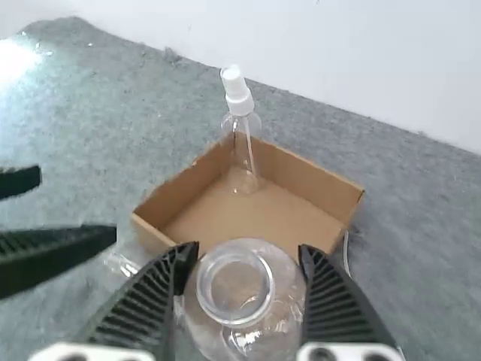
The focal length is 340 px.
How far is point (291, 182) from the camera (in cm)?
37.0
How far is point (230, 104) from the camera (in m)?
0.30
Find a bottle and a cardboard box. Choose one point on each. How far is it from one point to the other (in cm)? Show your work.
Bottle: pixel (241, 125), depth ~ 31.3 cm
Cardboard box: pixel (304, 203), depth ~ 37.2 cm
Gap across the image ~ 10.2 cm
Depth gap = 37.2 - 31.3 = 5.9 cm
Distance = sqrt(gap across the image**2 + depth gap**2) = sqrt(10.2**2 + 5.9**2) = 11.8 cm
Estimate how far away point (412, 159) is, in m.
0.43
